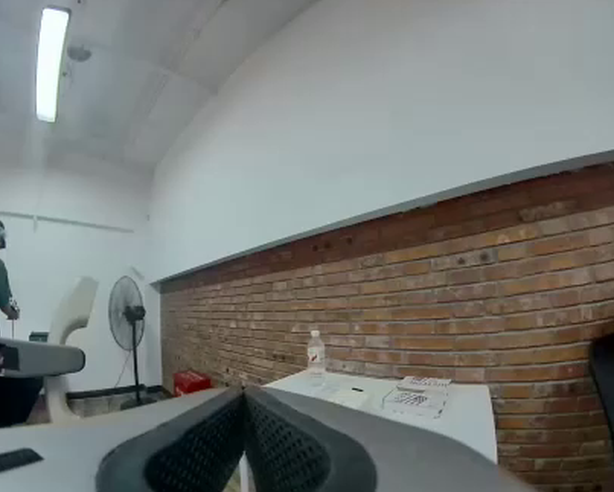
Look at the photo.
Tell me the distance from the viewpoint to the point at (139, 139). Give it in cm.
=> Approx. 236.6 cm.
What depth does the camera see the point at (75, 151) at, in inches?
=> Approx. 81.9 in.
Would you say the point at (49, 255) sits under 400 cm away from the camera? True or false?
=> True.
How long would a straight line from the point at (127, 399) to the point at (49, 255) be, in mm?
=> Approx. 2017 mm.
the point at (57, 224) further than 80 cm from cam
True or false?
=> True.
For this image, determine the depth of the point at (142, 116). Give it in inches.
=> Approx. 81.2 in.
